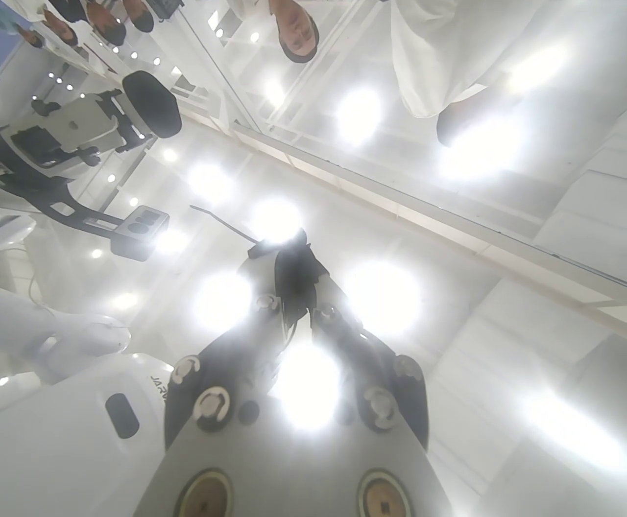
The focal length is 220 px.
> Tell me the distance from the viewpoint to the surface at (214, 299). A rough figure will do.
4.5 m
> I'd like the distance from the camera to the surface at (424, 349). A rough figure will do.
4.5 m
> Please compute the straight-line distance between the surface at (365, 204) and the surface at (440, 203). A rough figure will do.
1.5 m
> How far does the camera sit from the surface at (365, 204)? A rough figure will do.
5.3 m
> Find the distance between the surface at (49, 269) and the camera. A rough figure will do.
5.2 m
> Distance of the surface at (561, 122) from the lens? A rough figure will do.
3.7 m
